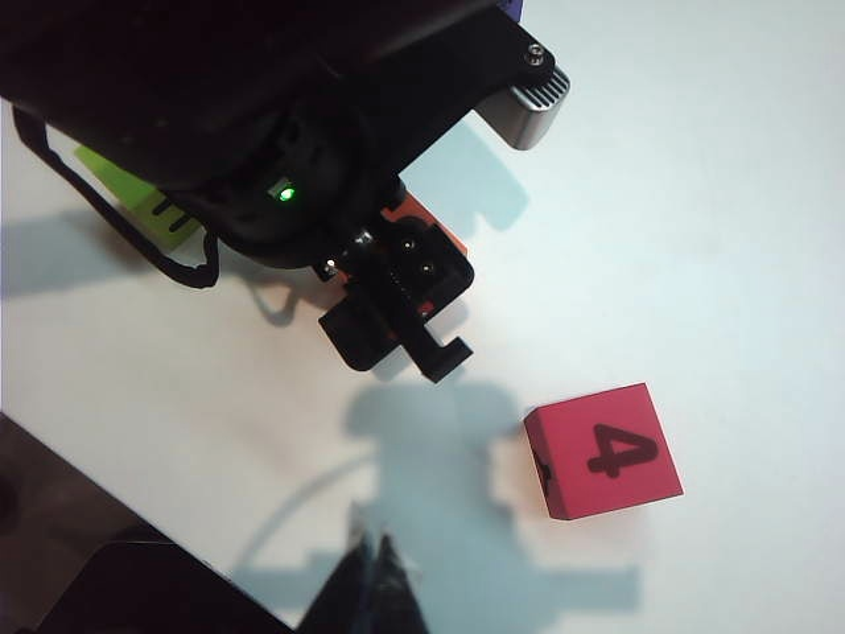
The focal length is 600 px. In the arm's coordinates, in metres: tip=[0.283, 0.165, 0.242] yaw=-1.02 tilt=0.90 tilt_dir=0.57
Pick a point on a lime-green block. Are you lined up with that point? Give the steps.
Lime-green block: pixel (163, 225)
Where the gripper would land, going straight down: (423, 537)
Offset right in the picture ≈ -0.146 m
Offset up in the picture ≈ 0.156 m
Picture right, in the arm's axes = (cos(yaw), sin(yaw)) = (cos(-1.02), sin(-1.02)) = (0.523, -0.852)
Picture up, in the arm's axes = (-sin(yaw), cos(yaw)) = (0.852, 0.523)
Move = offset right × picture right + offset up × picture up = -0.146 × (0.523, -0.852) + 0.156 × (0.852, 0.523) = (0.057, 0.206) m
Goal = tip + move = (0.283, 0.165) + (0.057, 0.206) = (0.340, 0.371) m
Distance to move = √(0.057² + 0.206²) = 0.214 m
Lined up (within 0.02 m)? 0.214 ≥ 0.02, so no
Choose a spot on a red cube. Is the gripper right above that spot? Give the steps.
Red cube: pixel (602, 458)
Where the gripper would land, going straight down: (423, 537)
Offset right in the picture ≈ 0.078 m
Offset up in the picture ≈ 0.034 m
Picture right, in the arm's axes = (cos(yaw), sin(yaw)) = (cos(-1.02), sin(-1.02)) = (0.523, -0.852)
Picture up, in the arm's axes = (-sin(yaw), cos(yaw)) = (0.852, 0.523)
Move = offset right × picture right + offset up × picture up = 0.078 × (0.523, -0.852) + 0.034 × (0.852, 0.523) = (0.070, -0.049) m
Goal = tip + move = (0.283, 0.165) + (0.070, -0.049) = (0.353, 0.116) m
Distance to move = √(0.070² + (-0.049)²) = 0.085 m
Lined up (within 0.02 m)? 0.085 ≥ 0.02, so no
